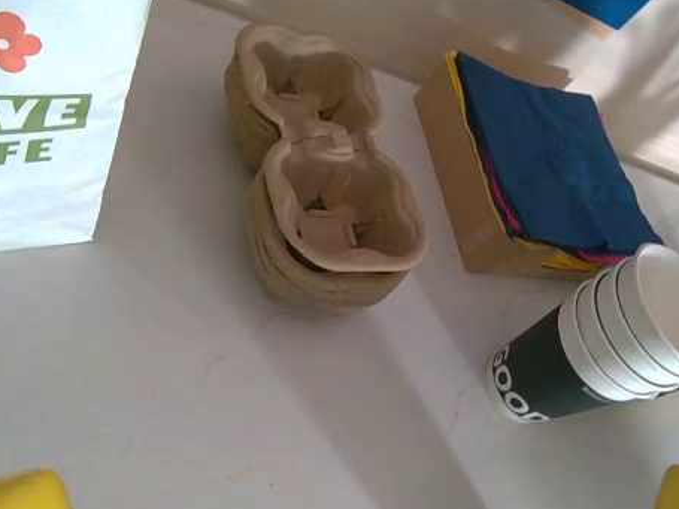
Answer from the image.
(1) distance from the surface at (657,361) to the surface at (323,338)?
Solution: 0.213 m.
(2) Measure the straight-line distance from the surface at (633,260) to the surface at (314,12).
Solution: 0.384 m.
(3) depth of the surface at (41,361)
Solution: 0.321 m.
(4) Find the depth of the surface at (323,338).
Solution: 0.413 m.
(5) is the surface at (314,12) closer than 0.3 m to the camera
Solution: No.
(6) Tell me how far into the scene the surface at (657,361) sits, measured from the camera.
Solution: 0.340 m.
(7) Please tell me the depth of the surface at (633,260) as seen from the camera.
Solution: 0.359 m.
(8) What distance is the surface at (560,111) from the camera at?
Solution: 0.597 m.
